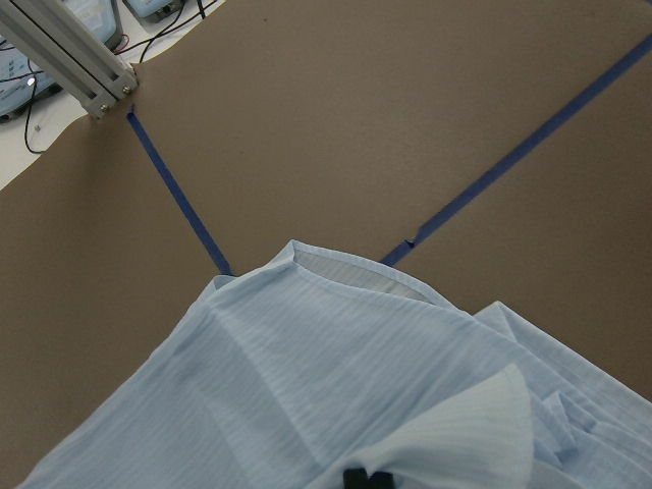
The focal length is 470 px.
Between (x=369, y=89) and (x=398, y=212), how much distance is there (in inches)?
5.26

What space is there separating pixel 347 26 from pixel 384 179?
19.0cm

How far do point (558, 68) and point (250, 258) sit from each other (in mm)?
289

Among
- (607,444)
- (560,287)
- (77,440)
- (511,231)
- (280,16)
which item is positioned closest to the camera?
(607,444)

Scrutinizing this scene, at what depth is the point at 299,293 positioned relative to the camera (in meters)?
0.363

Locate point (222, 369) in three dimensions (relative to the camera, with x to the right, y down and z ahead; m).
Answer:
(-0.080, 0.096, 0.358)

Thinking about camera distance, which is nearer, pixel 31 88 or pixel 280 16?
pixel 280 16

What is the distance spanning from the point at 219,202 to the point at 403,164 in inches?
6.79

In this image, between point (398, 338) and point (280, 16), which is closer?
point (398, 338)

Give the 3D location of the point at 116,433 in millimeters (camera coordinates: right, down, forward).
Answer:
(-164, 149, 367)

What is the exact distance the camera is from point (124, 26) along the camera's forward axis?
0.826m

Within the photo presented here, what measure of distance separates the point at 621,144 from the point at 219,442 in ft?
1.150

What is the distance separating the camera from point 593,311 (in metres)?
0.288

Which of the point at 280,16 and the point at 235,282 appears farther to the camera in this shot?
the point at 280,16

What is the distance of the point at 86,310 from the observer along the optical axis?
43.9 cm

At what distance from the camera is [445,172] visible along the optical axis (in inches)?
14.34

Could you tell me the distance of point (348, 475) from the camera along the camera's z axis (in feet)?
0.648

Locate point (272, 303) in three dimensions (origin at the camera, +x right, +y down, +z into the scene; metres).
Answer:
(-0.043, 0.047, 0.367)

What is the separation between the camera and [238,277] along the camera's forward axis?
15.23 inches

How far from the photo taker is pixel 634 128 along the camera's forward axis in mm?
326

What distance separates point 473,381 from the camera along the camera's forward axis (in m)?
0.291

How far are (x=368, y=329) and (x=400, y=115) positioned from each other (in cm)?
18.8

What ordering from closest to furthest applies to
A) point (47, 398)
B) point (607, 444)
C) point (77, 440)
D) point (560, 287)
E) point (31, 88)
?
1. point (607, 444)
2. point (560, 287)
3. point (77, 440)
4. point (47, 398)
5. point (31, 88)
